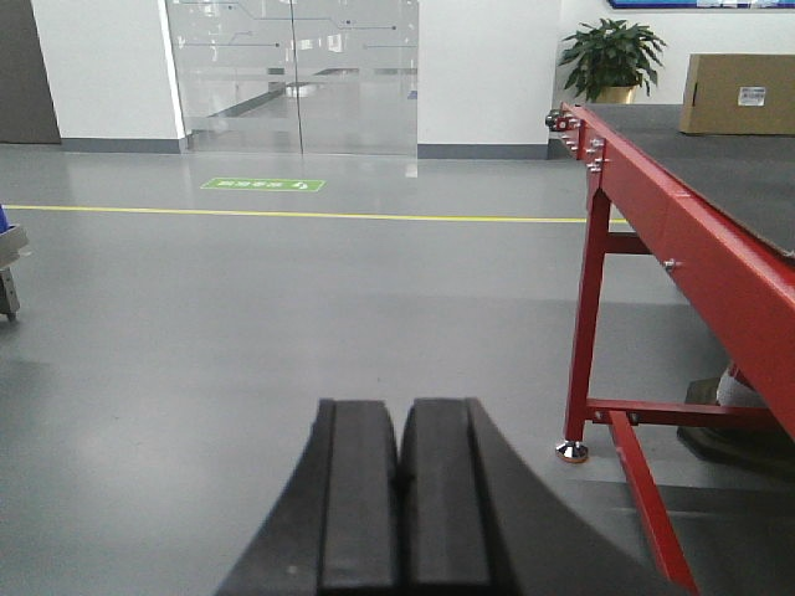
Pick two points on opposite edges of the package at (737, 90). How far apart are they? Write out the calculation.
Physical size ≈ 15.3 cm
Edge pixels: (737, 134), (738, 55)
Size in the image = √((738 − 737)² + (134 − 55)²) = 79 px
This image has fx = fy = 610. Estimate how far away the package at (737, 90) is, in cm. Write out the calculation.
Depth = focal length × physical size ÷ size in the image = 610 × 15.3 ÷ 79 = 118.1 cm
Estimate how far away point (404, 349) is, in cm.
201.1
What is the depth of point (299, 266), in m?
2.67
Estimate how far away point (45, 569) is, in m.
1.23
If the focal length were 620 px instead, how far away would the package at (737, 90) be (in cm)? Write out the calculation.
Depth = focal length × physical size ÷ size in the image = 620 × 15.3 ÷ 79 = 120.1 cm
